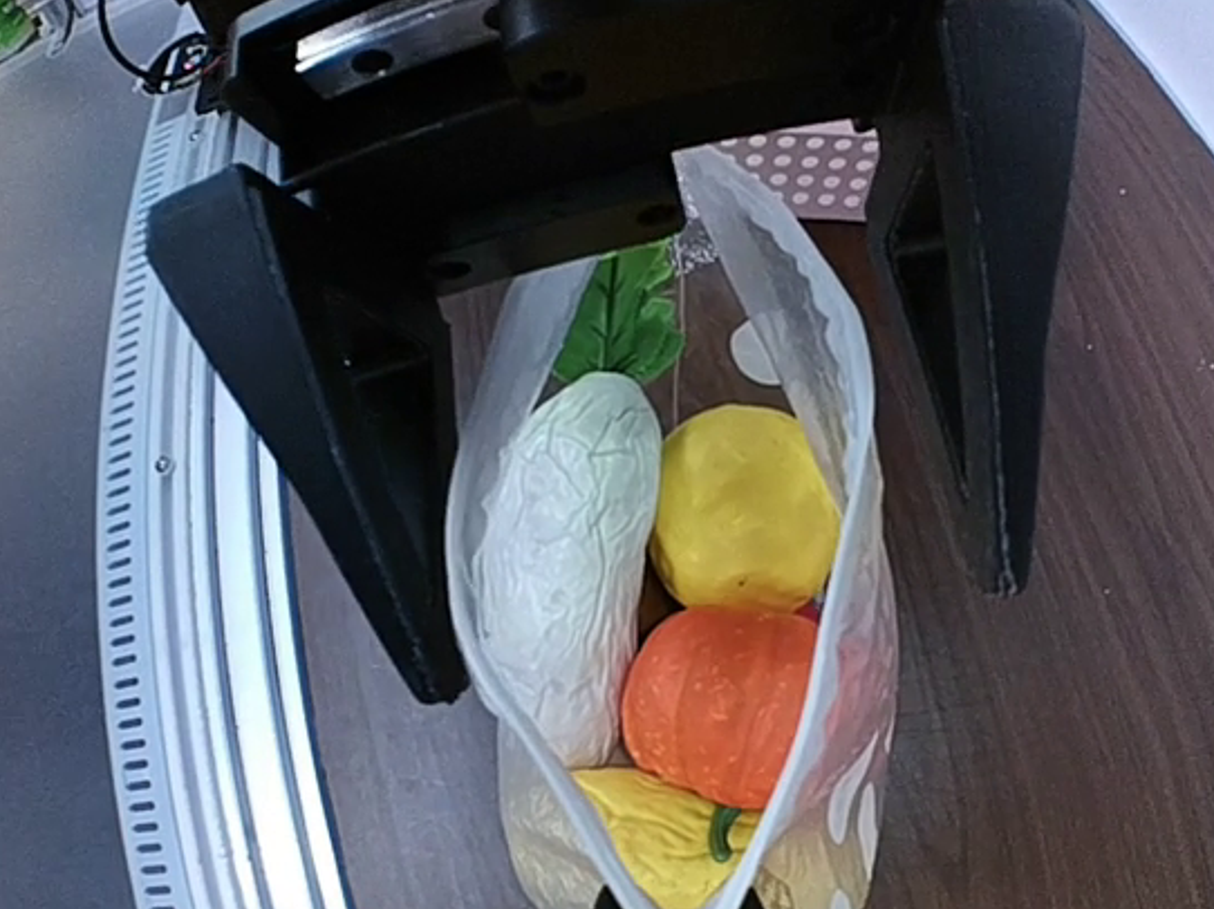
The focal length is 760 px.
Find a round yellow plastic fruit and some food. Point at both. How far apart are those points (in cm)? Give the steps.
Round yellow plastic fruit: pixel (746, 520), depth ~ 24.4 cm
Food: pixel (717, 679), depth ~ 19.5 cm
Difference across the image ~ 4.3 cm
Depth difference = 24.4 - 19.5 = 4.9 cm
Total distance = sqrt(difference across the image**2 + depth difference**2) = sqrt(4.3**2 + 4.9**2) = 6.5 cm
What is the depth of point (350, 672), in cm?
33.6
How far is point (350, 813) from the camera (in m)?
0.32
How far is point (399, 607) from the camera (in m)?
0.09
